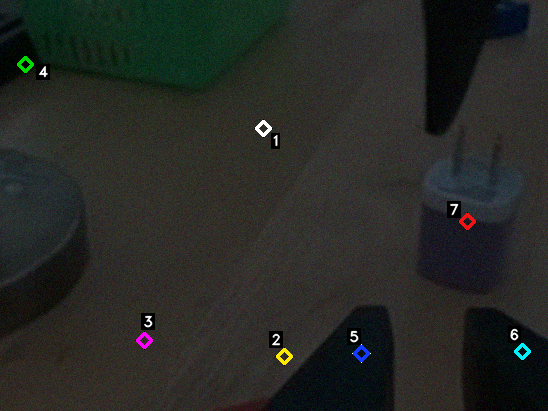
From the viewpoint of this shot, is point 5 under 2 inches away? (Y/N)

N

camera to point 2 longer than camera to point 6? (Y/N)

Y

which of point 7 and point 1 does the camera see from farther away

Point 1 is farther.

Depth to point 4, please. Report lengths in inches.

The depth is 16.8 inches.

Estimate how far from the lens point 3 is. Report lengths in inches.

Maybe 10.2 inches.

